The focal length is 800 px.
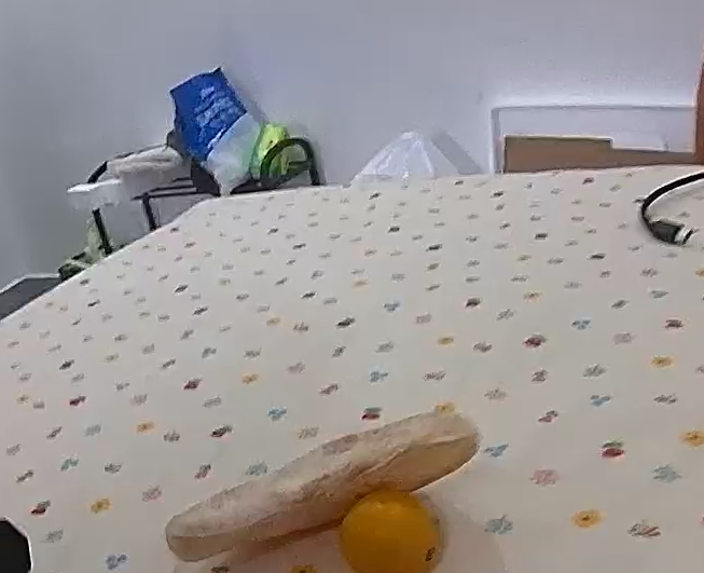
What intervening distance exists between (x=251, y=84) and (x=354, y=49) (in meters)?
0.31

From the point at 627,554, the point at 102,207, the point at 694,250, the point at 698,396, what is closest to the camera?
the point at 627,554

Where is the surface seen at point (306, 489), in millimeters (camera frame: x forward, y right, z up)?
(205, -12, -53)

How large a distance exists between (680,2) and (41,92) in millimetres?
1838

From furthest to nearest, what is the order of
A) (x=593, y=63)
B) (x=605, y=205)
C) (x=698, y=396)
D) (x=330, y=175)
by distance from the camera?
(x=330, y=175), (x=593, y=63), (x=605, y=205), (x=698, y=396)

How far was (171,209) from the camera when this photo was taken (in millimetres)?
2241

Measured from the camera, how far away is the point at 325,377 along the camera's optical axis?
0.31 metres

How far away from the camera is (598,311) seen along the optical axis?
317 millimetres

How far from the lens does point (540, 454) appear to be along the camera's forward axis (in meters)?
0.24

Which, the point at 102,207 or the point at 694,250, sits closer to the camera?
the point at 694,250

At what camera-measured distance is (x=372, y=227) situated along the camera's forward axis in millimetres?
469

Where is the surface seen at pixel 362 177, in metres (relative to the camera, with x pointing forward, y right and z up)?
(1.706, 0.022, 0.233)

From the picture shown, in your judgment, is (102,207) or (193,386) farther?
(102,207)

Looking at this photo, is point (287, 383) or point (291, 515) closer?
point (291, 515)

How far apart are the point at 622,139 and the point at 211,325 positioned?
4.624 ft

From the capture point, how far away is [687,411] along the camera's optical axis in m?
0.24

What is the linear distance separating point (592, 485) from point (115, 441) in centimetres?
17.9

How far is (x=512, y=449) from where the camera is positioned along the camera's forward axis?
0.24 metres

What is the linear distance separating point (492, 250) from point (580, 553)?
0.743ft

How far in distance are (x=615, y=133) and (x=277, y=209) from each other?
48.88 inches

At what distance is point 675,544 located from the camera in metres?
0.19

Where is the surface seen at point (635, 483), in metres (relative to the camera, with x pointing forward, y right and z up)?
(0.215, 0.081, -0.054)

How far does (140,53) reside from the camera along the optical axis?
2117 mm
